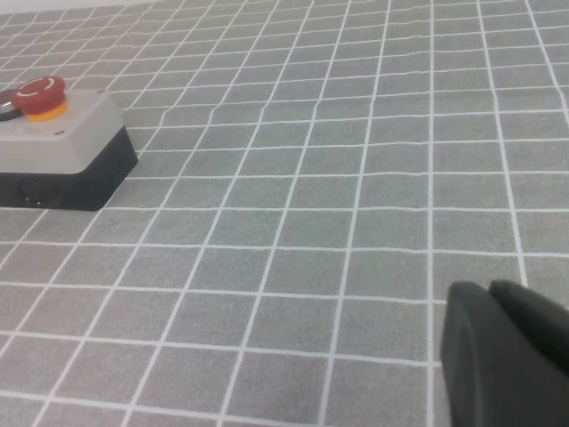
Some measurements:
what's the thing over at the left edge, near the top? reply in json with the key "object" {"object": "emergency stop button box"}
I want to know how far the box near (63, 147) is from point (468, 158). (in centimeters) ~27.5 cm.
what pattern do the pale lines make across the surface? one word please grid
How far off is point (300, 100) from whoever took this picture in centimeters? ~47.5 cm.
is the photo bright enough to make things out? yes, it's evenly lit
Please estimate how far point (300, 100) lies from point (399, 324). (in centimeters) ~26.2 cm.
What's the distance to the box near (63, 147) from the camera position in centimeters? ~37.0 cm.
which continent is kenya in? kenya is in africa.
